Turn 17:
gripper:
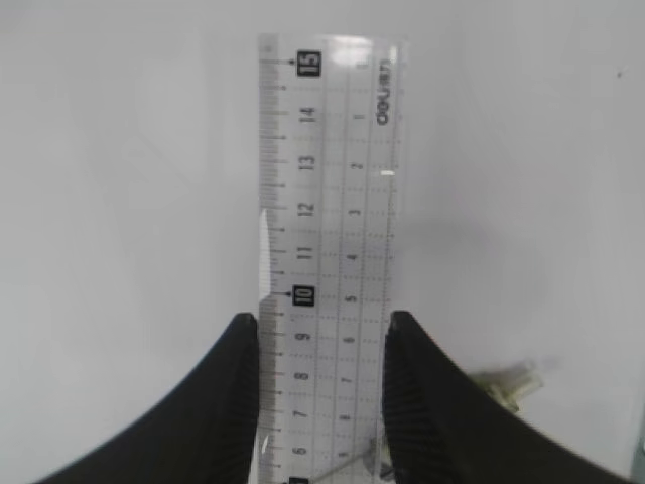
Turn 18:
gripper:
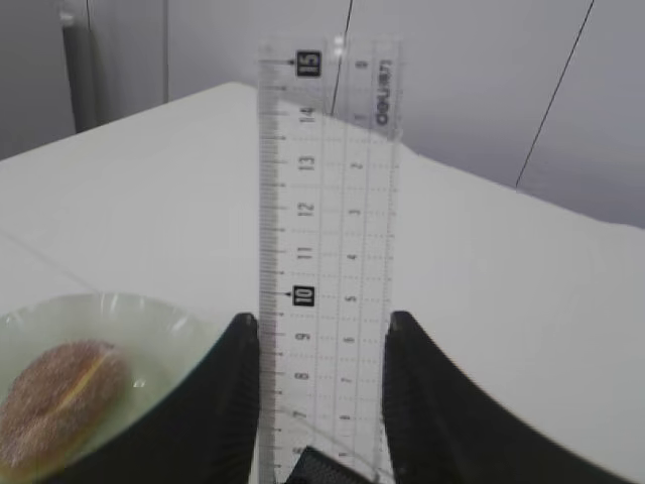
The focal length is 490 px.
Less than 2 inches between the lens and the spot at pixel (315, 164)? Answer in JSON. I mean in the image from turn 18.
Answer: {"answer": false}
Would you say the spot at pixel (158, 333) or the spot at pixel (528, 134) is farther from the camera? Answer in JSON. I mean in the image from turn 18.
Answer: {"answer": "spot at pixel (528, 134)"}
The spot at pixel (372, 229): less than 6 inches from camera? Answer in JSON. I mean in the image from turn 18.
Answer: {"answer": true}
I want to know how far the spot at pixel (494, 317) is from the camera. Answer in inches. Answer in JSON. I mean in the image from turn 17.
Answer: {"answer_in": 6.3}
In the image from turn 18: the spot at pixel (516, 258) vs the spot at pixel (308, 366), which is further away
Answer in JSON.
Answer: {"answer": "spot at pixel (516, 258)"}
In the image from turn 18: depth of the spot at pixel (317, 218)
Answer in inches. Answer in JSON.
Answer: {"answer_in": 4.1}
